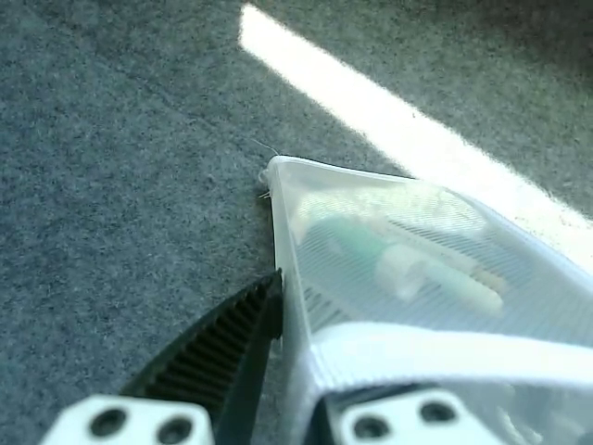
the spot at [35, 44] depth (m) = 0.30
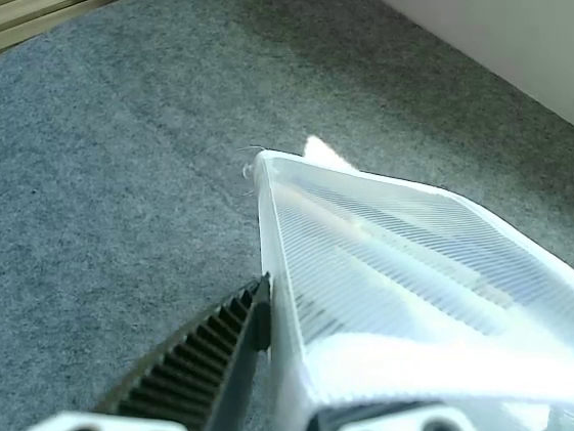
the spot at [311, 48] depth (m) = 0.46
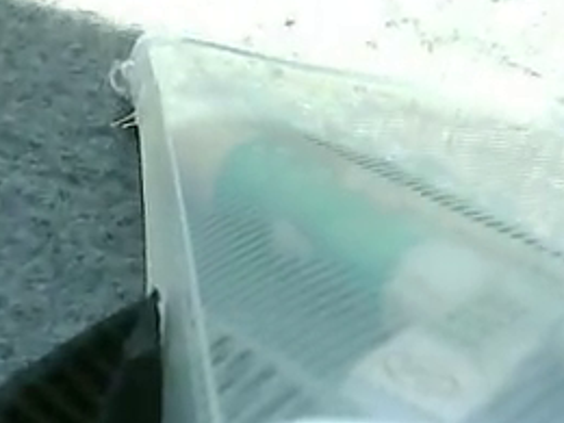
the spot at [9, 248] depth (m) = 0.27
